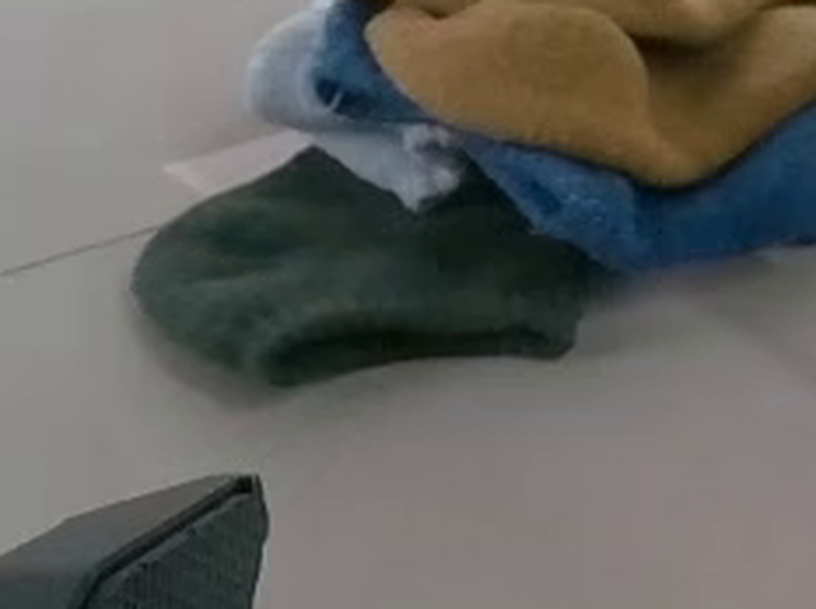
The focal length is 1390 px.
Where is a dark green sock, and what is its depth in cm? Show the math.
Position in the image: (299, 278)
Endpoints: (133, 286), (551, 240)
Apparent span = √((551 − 133)² + (286 − 240)²) = 421 px
Physical span ≈ 9.3 cm
Depth = focal length × physical span / apparent span = 1390 × 9.3 / 421 = 30.7 cm
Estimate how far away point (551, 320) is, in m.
0.311
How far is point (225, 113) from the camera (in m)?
0.392
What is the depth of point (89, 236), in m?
0.335
